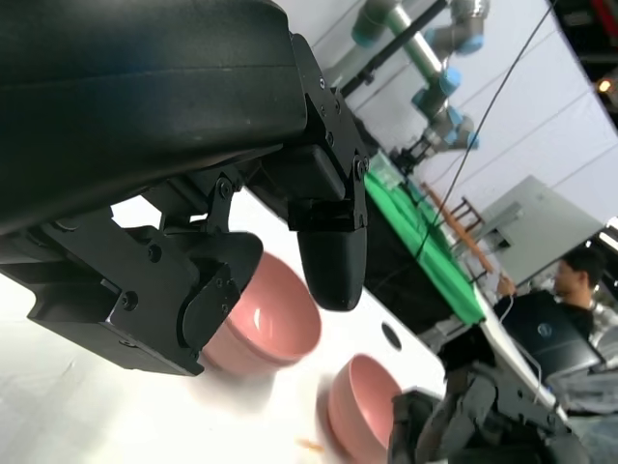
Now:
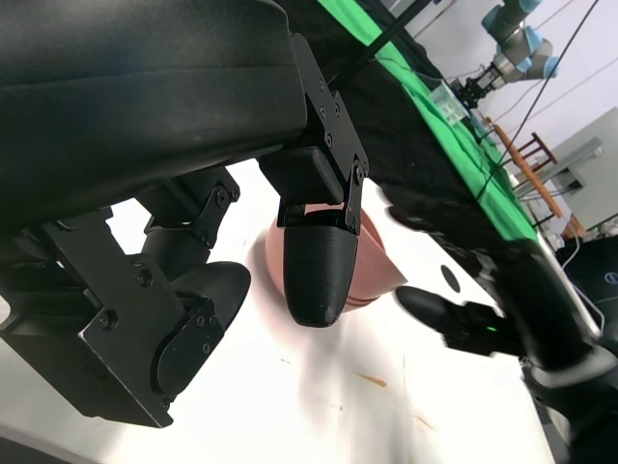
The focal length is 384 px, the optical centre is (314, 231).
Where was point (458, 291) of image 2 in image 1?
[398, 349]
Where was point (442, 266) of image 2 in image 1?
[383, 323]
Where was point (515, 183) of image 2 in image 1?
[451, 242]
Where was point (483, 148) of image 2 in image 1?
[420, 210]
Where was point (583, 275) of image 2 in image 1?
[519, 327]
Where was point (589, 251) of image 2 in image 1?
[522, 305]
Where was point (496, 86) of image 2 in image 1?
[428, 155]
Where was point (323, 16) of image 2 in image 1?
hidden
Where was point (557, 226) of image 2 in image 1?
[491, 282]
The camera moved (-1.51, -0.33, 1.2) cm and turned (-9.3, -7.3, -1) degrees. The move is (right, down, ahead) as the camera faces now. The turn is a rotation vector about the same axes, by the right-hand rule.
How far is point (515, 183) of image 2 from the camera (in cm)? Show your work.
Match in image 1: (451, 242)
Lens distortion: small
Corrected for the turn = (451, 242) rotated by (9.3, 7.3, 1) degrees = (511, 181)
Shift in x = 511 − 515 = -4 px, too small to triangulate
Depth by eye ≈ 172.4 cm
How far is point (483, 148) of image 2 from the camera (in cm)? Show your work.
Match in image 1: (420, 210)
Lens distortion: small
Corrected for the turn = (420, 210) rotated by (9.3, 7.3, 1) degrees = (479, 146)
Shift in x = 479 − 483 = -4 px, too small to triangulate
Depth by eye ≈ 132.1 cm
